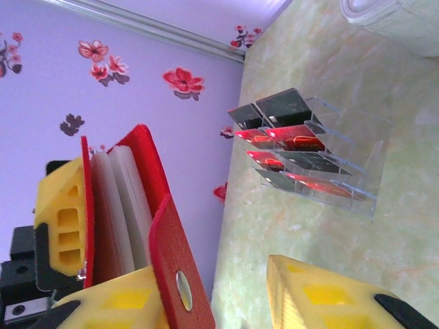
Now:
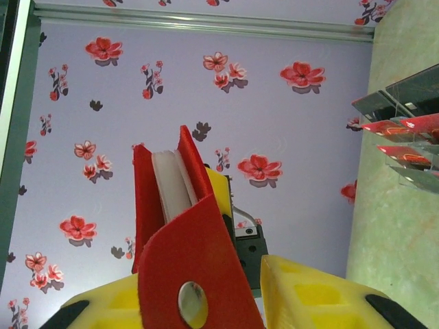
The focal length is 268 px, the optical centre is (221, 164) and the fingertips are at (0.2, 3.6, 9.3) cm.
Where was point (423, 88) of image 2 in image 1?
[282, 105]
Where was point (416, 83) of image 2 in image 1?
[278, 101]
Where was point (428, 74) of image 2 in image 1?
[287, 94]
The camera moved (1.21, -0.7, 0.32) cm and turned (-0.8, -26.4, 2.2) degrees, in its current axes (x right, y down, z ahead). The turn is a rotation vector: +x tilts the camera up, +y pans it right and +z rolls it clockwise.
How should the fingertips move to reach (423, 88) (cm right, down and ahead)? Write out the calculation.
Match in image 1: (282, 105)
Lens distortion: small, but there's too little parallax to triangulate reliably
Depth by eye ≈ 22.4 cm
Right of the camera ≈ 17.1 cm
Down from the camera ≈ -6.5 cm
From the fingertips = (right, down, depth) - fingertips = (17.1, -6.5, 22.4) - (0.2, 3.6, 9.3) = (16.9, -10.1, 13.1) cm
Between the fingers? no
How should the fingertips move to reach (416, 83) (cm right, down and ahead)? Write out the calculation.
Match in image 1: (278, 101)
Lens distortion: small, but there's too little parallax to triangulate reliably
Depth by eye ≈ 22.5 cm
Right of the camera ≈ 16.6 cm
Down from the camera ≈ -6.9 cm
From the fingertips = (right, down, depth) - fingertips = (16.6, -6.9, 22.5) - (0.2, 3.6, 9.3) = (16.4, -10.5, 13.2) cm
Between the fingers? no
